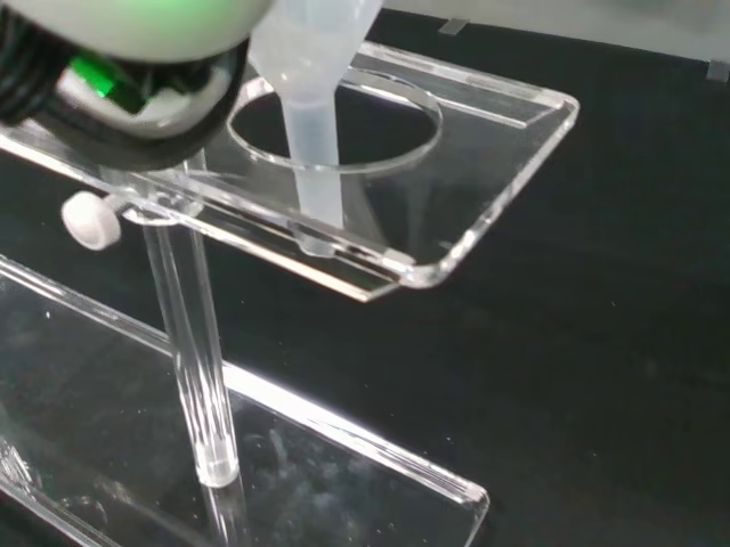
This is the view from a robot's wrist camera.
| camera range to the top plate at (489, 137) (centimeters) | 14.6 |
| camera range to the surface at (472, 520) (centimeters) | 27.6 |
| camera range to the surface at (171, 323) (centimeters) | 22.3 |
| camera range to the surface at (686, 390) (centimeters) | 33.4 |
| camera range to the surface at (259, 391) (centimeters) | 32.2 |
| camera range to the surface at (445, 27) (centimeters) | 70.4 |
